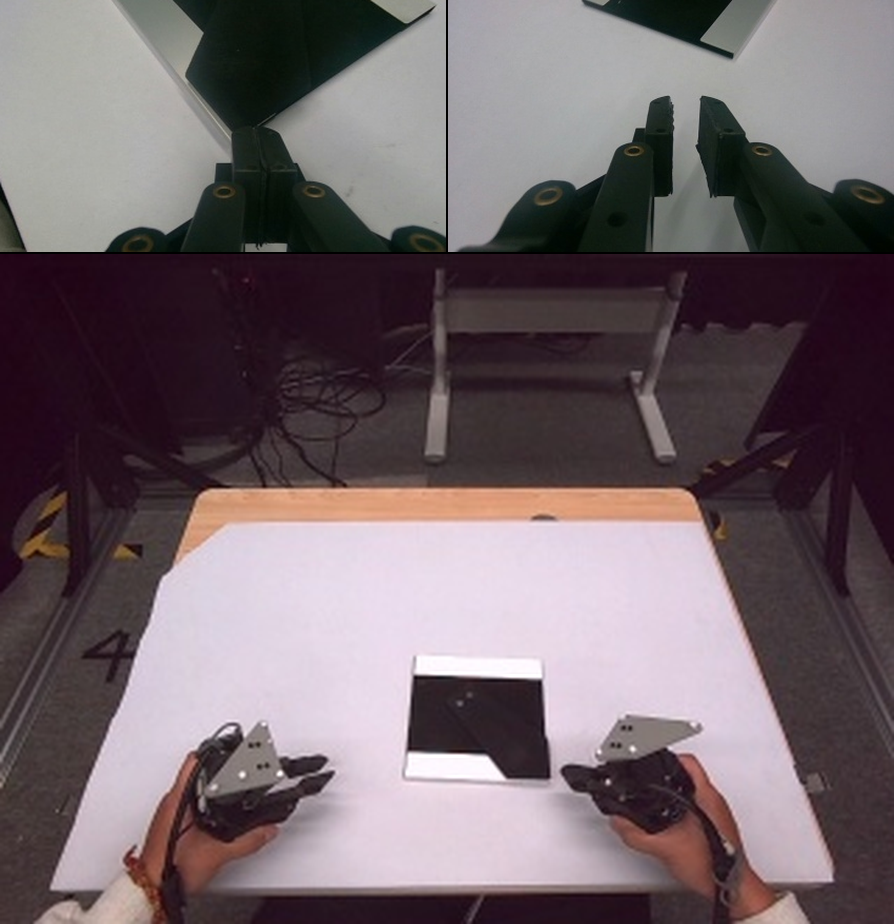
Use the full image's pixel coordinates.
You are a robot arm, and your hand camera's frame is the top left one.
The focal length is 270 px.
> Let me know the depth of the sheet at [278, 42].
Roughly 162 millimetres.
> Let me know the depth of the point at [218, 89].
Roughly 150 millimetres.
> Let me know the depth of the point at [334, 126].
Roughly 137 millimetres.
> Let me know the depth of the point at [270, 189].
Roughly 73 millimetres.
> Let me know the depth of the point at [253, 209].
Roughly 74 millimetres.
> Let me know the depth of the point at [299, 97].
Roughly 145 millimetres.
